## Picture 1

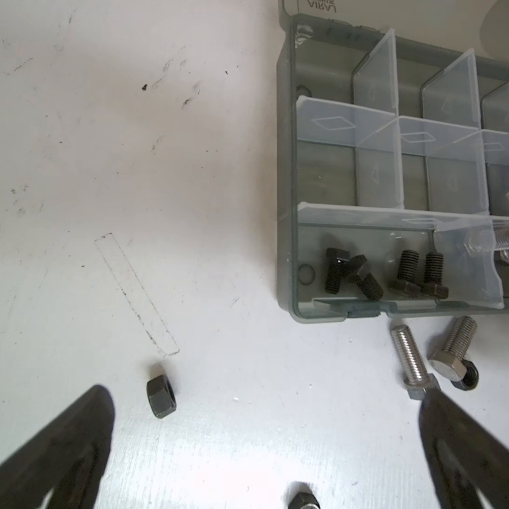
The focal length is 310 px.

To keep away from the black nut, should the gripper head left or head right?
right
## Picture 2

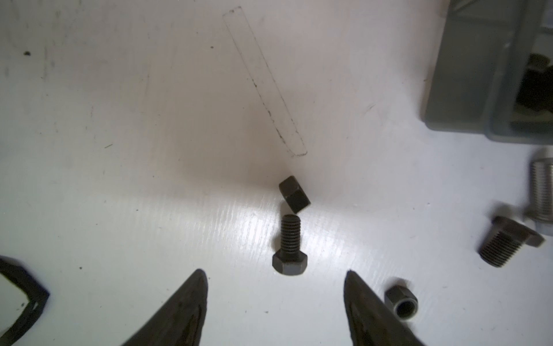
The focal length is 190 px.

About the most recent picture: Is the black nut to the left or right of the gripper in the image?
right
